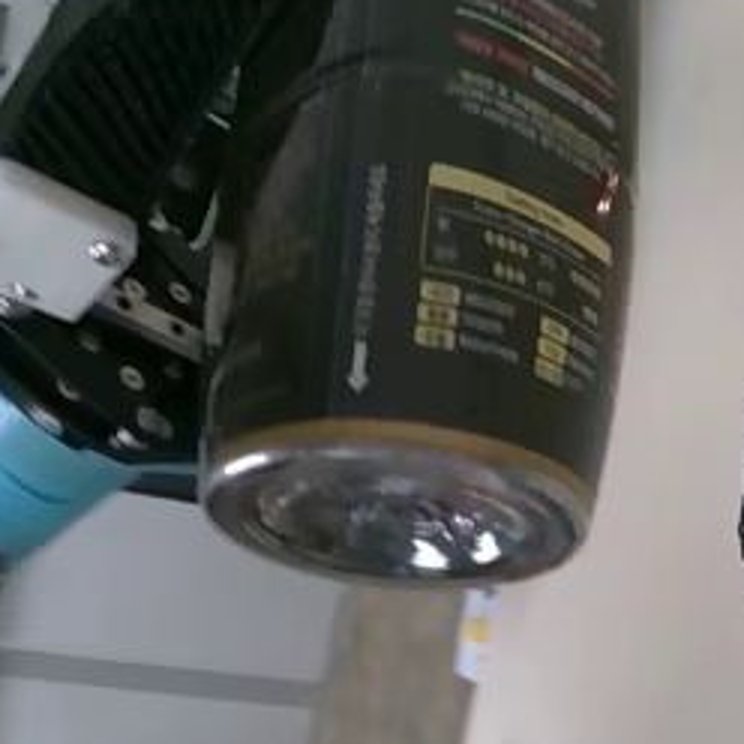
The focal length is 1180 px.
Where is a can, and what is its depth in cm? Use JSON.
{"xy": [433, 151], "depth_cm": 17.8}
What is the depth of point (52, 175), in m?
0.240
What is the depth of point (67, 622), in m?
2.582
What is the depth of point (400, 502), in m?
0.179
